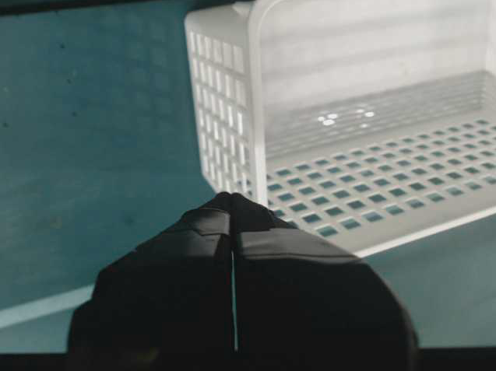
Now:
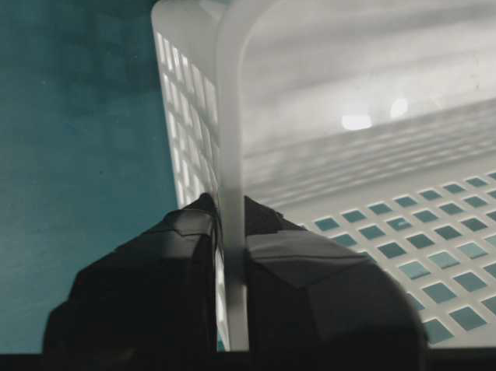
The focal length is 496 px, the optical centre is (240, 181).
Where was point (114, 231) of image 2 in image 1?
[157, 170]
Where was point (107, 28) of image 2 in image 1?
[158, 30]
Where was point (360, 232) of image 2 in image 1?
[325, 170]
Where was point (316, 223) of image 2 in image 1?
[296, 167]
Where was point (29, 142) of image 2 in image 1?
[106, 104]
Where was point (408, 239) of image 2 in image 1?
[358, 174]
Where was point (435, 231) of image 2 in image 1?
[376, 169]
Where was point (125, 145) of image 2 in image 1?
[167, 109]
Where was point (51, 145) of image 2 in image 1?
[119, 107]
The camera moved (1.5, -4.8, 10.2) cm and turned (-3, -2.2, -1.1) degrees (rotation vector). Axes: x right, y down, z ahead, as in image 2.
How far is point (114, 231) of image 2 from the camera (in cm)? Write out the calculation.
In image 1: (157, 170)
Lens distortion: small
With the camera's turn undone = (157, 170) rotated by (3, 2.2, 1.1) degrees = (177, 143)
Shift in y = 143 - 231 = -88 px
Pixels from centre = 143 - 181 = -38 px
Depth = (focal length * move down - pixels from centre * move ahead) / shift = (496 * (-4.8) - (-38) * 10.2) / (-88) = (-2380.8 - (-387.6)) / (-88) = -1993.2 / (-88) = 22.7 cm
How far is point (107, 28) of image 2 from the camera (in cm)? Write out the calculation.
In image 1: (158, 30)
Lens distortion: small
With the camera's turn undone = (158, 30) rotated by (3, 2.2, 1.1) degrees = (179, 1)
Shift in x = 179 - 107 = 72 px
Pixels from centre = 179 - 240 = -61 px
Depth = (focal length * move right - pixels from centre * move ahead) / shift = (496 * 1.5 - (-61) * 10.2) / 72 = (744 - (-622.2)) / 72 = 1366.2 / 72 = 19.0 cm
